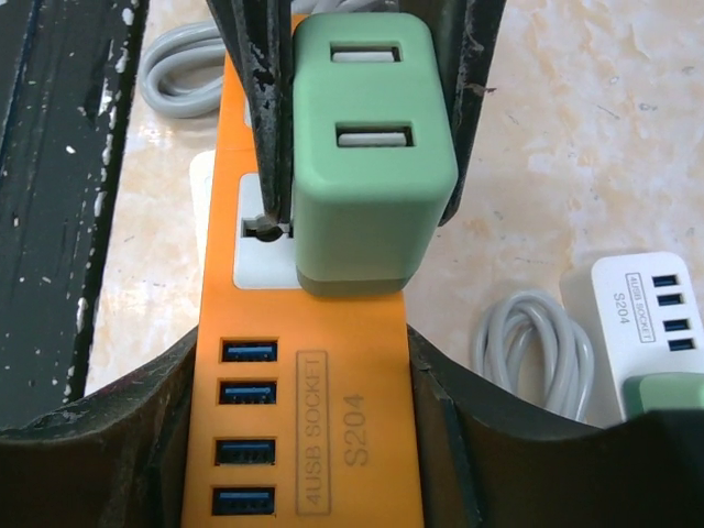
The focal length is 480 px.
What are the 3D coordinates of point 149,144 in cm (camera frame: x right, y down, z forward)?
(-12.0, -7.1, 27.5)

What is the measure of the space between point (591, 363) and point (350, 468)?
174 millimetres

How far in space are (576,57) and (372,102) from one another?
0.914 feet

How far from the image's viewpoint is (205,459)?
95 mm

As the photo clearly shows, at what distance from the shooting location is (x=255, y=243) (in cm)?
11.7

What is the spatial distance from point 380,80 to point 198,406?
0.074m

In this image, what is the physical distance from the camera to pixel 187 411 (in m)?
0.098

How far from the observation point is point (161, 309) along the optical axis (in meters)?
0.254

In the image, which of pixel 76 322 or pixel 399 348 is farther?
pixel 76 322

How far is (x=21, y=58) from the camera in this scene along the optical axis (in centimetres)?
27.8

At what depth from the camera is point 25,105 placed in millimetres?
273

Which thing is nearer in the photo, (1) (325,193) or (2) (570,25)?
(1) (325,193)

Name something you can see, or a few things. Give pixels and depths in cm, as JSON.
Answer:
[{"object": "green plug", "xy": [367, 155], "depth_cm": 7.3}]

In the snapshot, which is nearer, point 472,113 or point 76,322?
point 472,113

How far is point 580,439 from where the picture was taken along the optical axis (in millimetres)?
43

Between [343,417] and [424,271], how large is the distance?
0.173 metres

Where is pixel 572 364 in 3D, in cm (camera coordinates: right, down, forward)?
(10.1, 4.6, 22.4)

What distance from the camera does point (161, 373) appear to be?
9.7 centimetres
